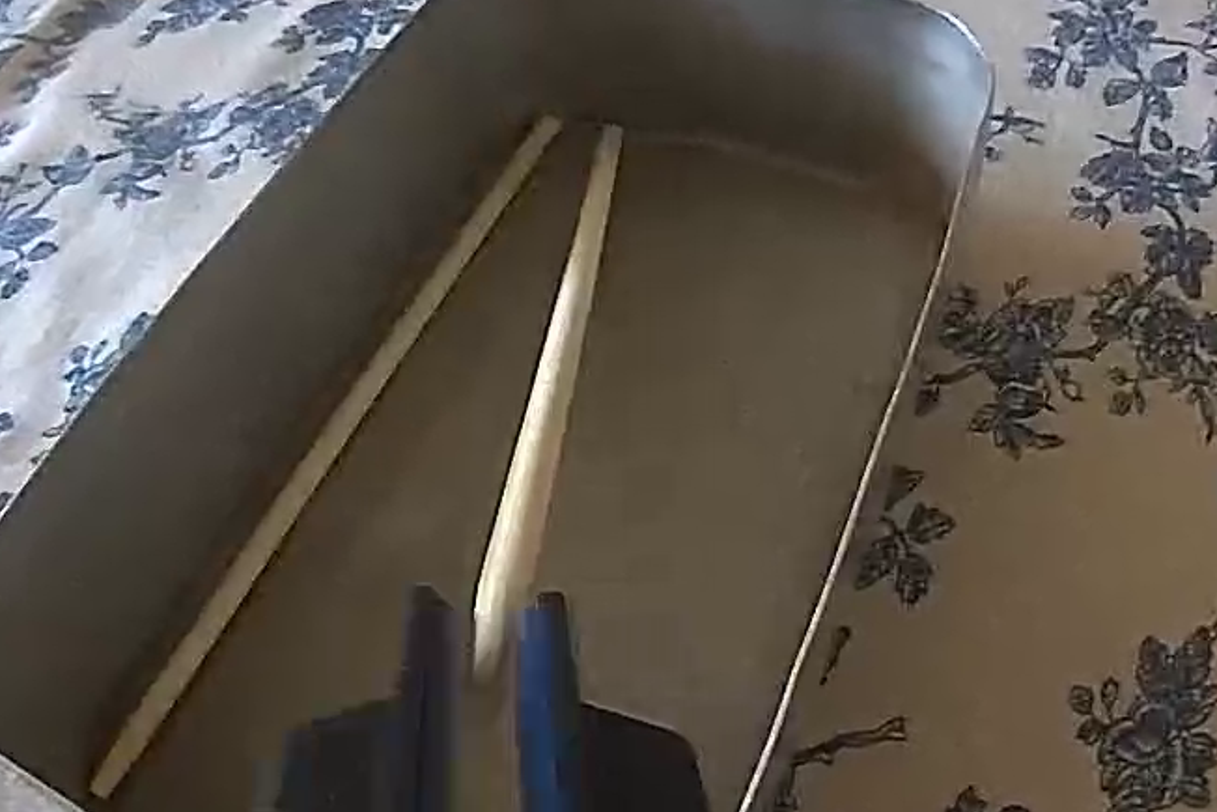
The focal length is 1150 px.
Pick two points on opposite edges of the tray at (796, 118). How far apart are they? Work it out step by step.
Actual span ≈ 13.3 cm
Opposite edges: (169, 304), (850, 533)
Span in the image = √((850 − 169)² + (533 − 304)²) = 718 px
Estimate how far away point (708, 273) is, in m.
0.252
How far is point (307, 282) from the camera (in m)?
0.228
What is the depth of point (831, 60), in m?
0.243
